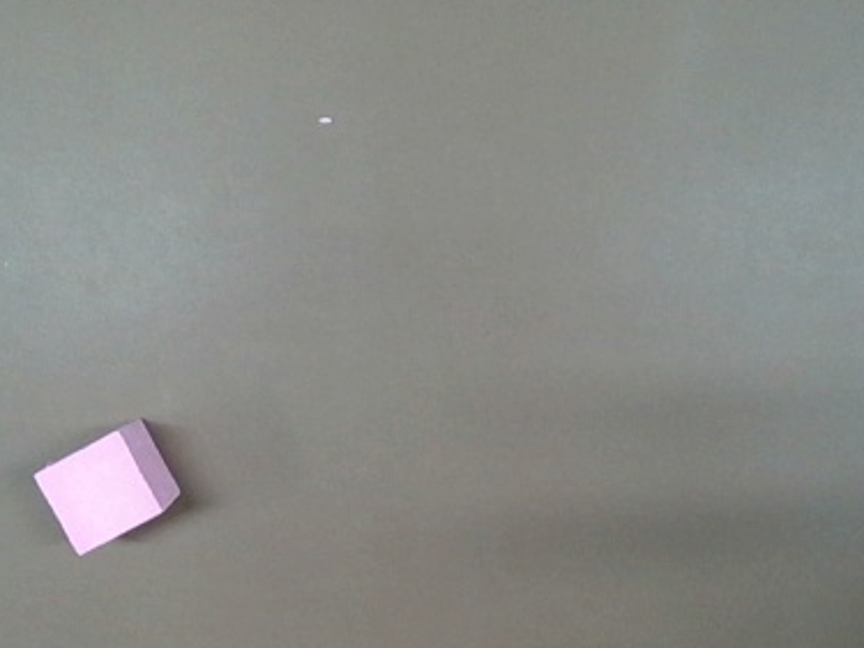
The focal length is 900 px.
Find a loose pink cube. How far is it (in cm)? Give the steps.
Pixel: (107, 487)
Edges: (56, 516), (161, 459)
Apparent size = √((161 - 56)² + (516 - 459)²) = 119 px
Real size ≈ 7.5 cm
Distance from the camera = focal length · real size / apparent size = 900 · 7.5 / 119 = 56.7 cm
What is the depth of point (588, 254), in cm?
60.3
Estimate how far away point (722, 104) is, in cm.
59.2
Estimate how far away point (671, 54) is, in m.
0.587
